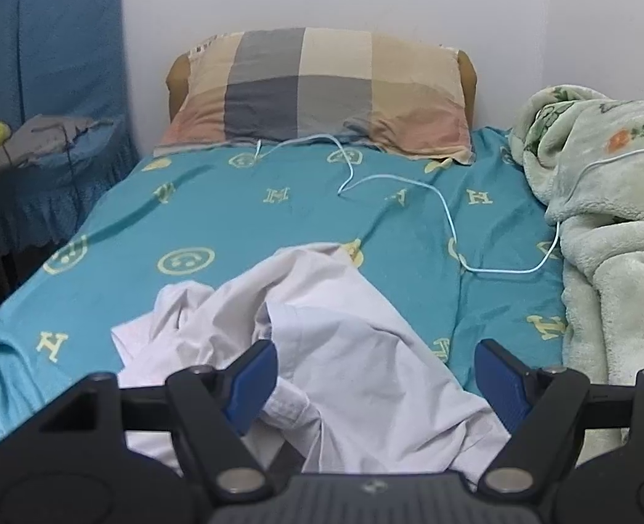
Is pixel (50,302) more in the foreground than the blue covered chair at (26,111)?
Yes.

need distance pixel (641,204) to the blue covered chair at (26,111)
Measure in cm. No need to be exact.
155 centimetres.

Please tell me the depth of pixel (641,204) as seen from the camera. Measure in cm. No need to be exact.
36 centimetres.

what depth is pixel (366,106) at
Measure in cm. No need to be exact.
99 centimetres.

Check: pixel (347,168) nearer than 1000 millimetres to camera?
Yes.

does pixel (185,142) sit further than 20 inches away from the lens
Yes.

